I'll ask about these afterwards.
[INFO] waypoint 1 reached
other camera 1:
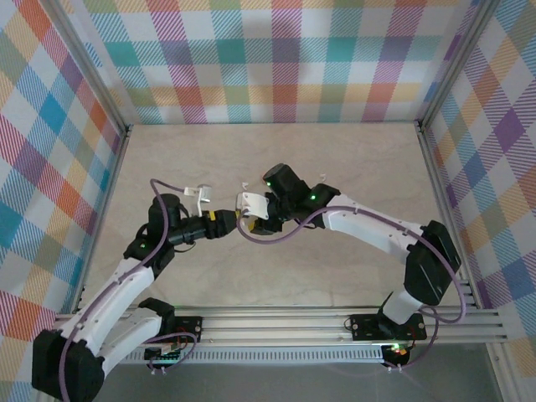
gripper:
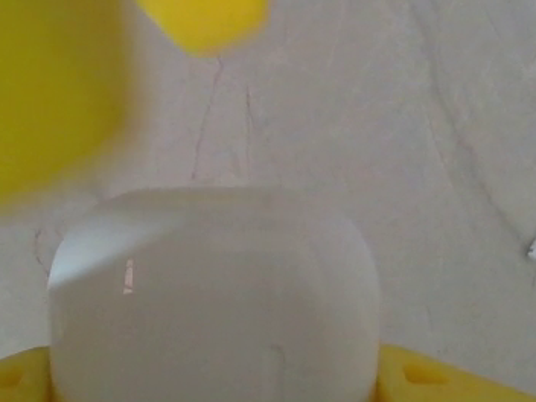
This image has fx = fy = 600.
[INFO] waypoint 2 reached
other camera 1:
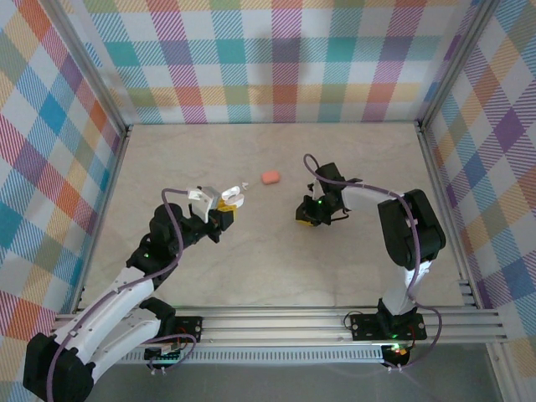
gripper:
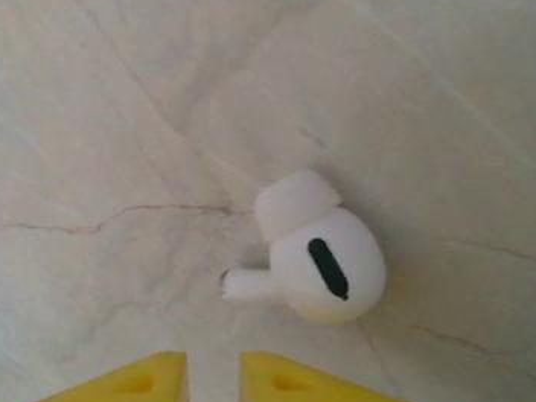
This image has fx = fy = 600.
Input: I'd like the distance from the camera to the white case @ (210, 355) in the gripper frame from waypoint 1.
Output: about 74 millimeters
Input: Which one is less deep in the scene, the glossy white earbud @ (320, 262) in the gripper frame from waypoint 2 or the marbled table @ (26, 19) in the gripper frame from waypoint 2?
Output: the glossy white earbud
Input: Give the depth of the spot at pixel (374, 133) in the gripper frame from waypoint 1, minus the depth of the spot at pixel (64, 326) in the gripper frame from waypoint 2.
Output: 157 millimeters
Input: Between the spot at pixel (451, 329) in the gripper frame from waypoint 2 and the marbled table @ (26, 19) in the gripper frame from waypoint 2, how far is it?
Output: about 94 millimeters
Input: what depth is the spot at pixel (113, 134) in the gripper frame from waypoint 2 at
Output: about 112 millimeters
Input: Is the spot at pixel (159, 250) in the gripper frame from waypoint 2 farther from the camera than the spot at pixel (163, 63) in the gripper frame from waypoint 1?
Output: no
